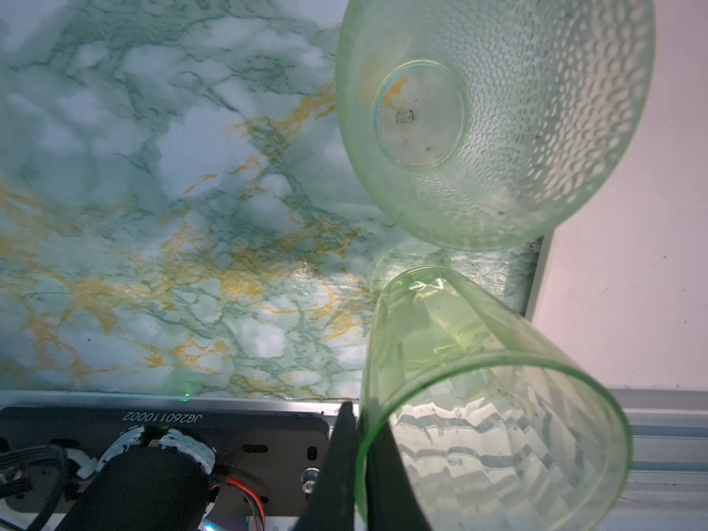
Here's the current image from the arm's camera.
Could you estimate how far the metal rail at (674, 437) is from the camera?
a: 35 centimeters
b: 100 centimeters
c: 21 centimeters
d: 60 centimeters
c
Could you estimate how far the surface at (59, 271) is from the camera?
a: 65 centimeters
b: 16 centimeters
c: 41 centimeters
d: 26 centimeters
b
Could you estimate how far the surface at (229, 397) is from the camera?
a: 9 centimeters
b: 19 centimeters
b
Could you estimate how far the surface at (643, 235) is from the camera?
a: 16 centimeters
b: 32 centimeters
a
Could you estimate how far the surface at (22, 498) is from the camera?
a: 7 centimeters
b: 4 centimeters
c: 12 centimeters
d: 20 centimeters
d
